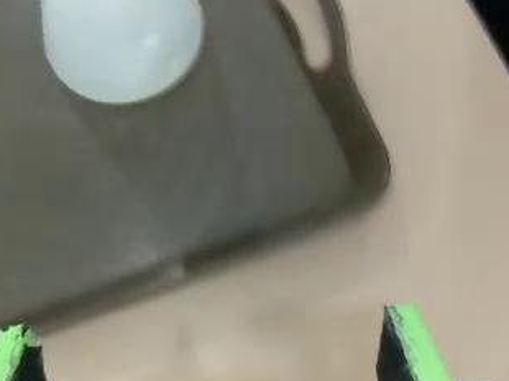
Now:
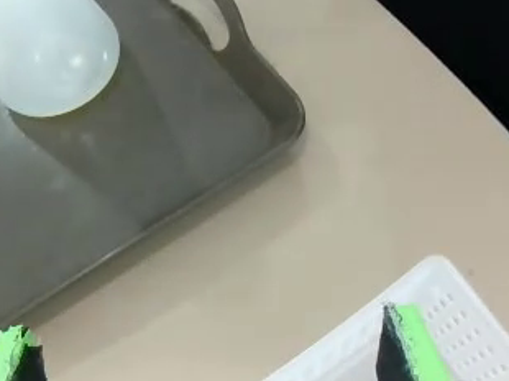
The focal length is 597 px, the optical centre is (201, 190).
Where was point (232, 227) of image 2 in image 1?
[282, 278]
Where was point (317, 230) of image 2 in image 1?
[370, 303]
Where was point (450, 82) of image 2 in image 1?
out of view
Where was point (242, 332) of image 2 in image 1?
out of view
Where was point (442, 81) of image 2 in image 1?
out of view
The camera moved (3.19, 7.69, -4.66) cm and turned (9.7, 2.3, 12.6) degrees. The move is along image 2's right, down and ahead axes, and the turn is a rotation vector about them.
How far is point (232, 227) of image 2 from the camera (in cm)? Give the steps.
In image 1: (282, 278)
Lens distortion: small
With the camera's turn undone = (282, 278) rotated by (-9.7, -2.3, -12.6) degrees = (290, 365)
Parallax in y = 365 − 227 = 138 px
Pixels from centre = 365 − 190 = 175 px
Depth = (focal length × move down − pixels from centre × move ahead) ÷ parallax = (597 × 7.69 − 175 × (-4.66)) ÷ 138 = (4590.93 − (-815.5)) ÷ 138 = 5406.43 ÷ 138 = 39.2 cm
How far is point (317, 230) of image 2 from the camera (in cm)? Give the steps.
In image 1: (370, 303)
Lens distortion: too large to triangulate
Estimated depth ≈ 38.1 cm
